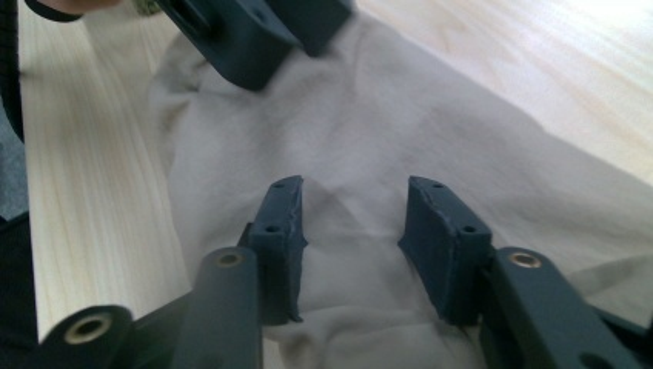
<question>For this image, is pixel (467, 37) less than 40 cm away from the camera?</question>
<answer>yes</answer>
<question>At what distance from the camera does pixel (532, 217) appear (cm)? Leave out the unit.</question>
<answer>11.6</answer>
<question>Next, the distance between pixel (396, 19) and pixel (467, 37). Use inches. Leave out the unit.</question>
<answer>1.8</answer>
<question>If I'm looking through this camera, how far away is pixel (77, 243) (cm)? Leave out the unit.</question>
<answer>15.7</answer>
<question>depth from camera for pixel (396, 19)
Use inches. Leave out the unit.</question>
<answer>8.5</answer>
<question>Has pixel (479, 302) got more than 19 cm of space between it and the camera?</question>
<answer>no</answer>
